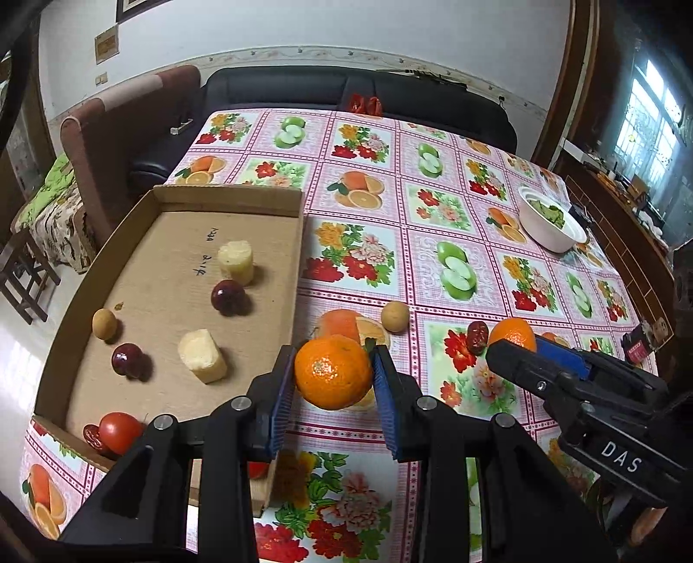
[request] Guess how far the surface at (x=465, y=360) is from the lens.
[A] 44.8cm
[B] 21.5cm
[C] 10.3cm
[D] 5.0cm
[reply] [B]
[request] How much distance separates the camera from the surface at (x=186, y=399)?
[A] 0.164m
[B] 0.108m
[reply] [A]
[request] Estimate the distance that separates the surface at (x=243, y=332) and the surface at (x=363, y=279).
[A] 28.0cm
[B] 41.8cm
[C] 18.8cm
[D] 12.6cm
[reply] [D]
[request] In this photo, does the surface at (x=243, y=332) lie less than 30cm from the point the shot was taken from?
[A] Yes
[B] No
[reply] [A]
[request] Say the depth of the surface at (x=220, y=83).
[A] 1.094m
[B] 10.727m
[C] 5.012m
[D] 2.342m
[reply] [A]
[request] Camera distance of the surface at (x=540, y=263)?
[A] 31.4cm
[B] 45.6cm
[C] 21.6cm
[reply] [A]
